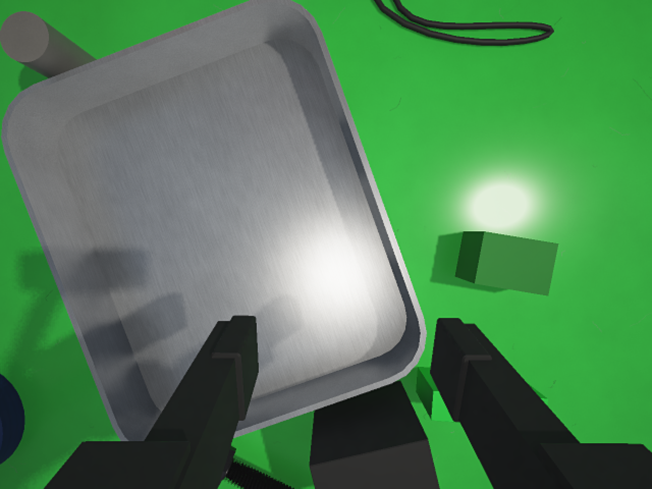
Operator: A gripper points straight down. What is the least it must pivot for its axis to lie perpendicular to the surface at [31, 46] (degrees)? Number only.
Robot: 0
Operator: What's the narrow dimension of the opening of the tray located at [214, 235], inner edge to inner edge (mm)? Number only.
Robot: 211
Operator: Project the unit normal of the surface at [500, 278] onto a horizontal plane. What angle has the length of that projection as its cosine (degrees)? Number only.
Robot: 90
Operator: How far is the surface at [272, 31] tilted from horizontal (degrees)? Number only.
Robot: 90
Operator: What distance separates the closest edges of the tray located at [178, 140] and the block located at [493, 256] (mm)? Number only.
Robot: 41
